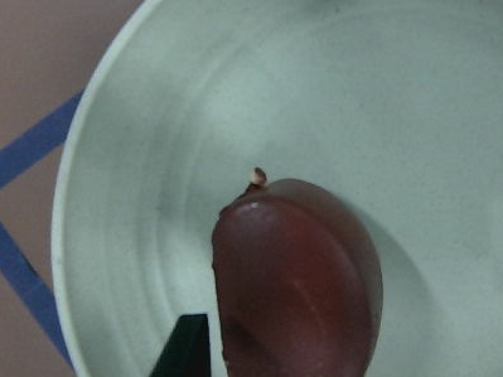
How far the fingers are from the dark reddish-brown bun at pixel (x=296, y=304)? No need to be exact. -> 3 cm
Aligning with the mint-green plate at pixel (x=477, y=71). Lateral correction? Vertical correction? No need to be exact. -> right by 4 cm, up by 7 cm
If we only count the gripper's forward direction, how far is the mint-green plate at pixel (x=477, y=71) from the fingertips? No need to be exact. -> 2 cm
